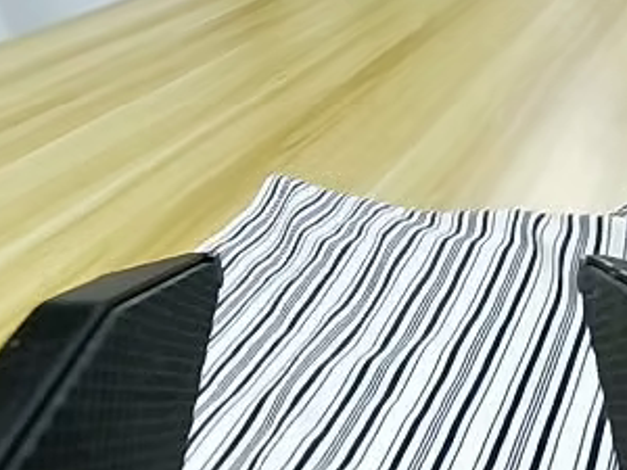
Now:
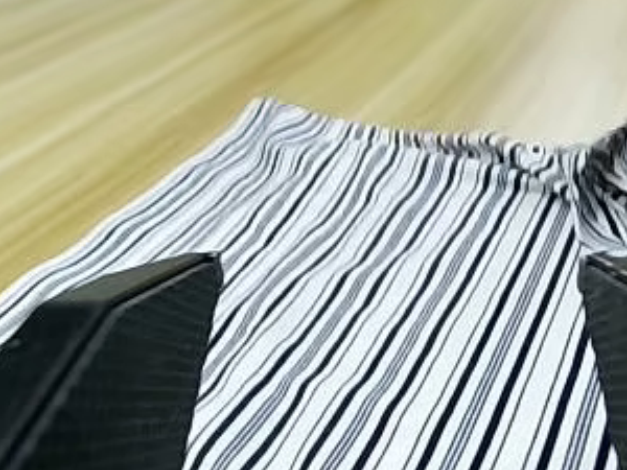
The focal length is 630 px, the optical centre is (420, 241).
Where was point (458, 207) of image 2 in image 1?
[476, 288]
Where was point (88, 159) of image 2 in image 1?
[112, 236]
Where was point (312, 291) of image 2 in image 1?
[335, 380]
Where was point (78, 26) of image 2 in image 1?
[96, 92]
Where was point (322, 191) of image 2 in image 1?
[343, 275]
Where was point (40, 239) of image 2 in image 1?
hidden
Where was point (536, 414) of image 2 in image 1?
out of view
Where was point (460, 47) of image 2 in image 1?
[468, 122]
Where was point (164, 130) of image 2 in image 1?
[184, 206]
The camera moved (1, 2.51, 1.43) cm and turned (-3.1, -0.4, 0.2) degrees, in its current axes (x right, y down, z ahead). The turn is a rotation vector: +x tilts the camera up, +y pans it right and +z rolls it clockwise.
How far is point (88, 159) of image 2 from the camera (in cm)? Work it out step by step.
Same point in image 1: (112, 236)
Lens distortion: small
Corrected for the turn = (112, 236) rotated by (3.1, 0.4, -0.2) degrees = (117, 203)
Parallax in y = 203 - 159 = 44 px
Pixels from centre = 203 - 241 = -38 px
Depth = (focal length · move down - pixels from centre · move ahead) / parallax = (630 · 2.51 - (-38) · 1.43) / 44 = (1581.3 - (-54.34)) / 44 = 1635.64 / 44 = 37.2 cm
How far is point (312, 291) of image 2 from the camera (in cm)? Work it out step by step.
Same point in image 1: (335, 380)
Lens distortion: small
Corrected for the turn = (335, 380) rotated by (3.1, 0.4, -0.2) degrees = (341, 345)
Parallax in y = 345 - 291 = 54 px
Pixels from centre = 345 - 241 = 104 px
Depth = (focal length · move down - pixels from centre · move ahead) / parallax = (630 · 2.51 - 104 · 1.43) / 54 = (1581.3 - 148.72) / 54 = 1432.58 / 54 = 26.5 cm
